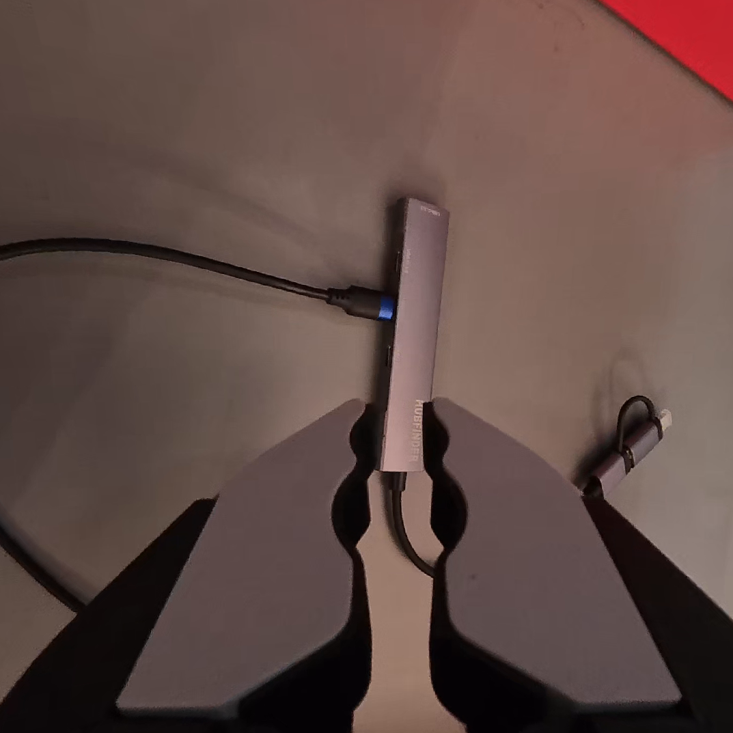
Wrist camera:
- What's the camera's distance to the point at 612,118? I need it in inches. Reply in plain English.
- 10.5 in or so.
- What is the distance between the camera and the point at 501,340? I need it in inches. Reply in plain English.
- The camera is 9.6 in from the point at 501,340.
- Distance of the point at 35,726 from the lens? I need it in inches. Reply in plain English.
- It's about 2.3 in away.
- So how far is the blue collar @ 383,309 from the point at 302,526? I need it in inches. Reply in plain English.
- It comes to 5.2 in.
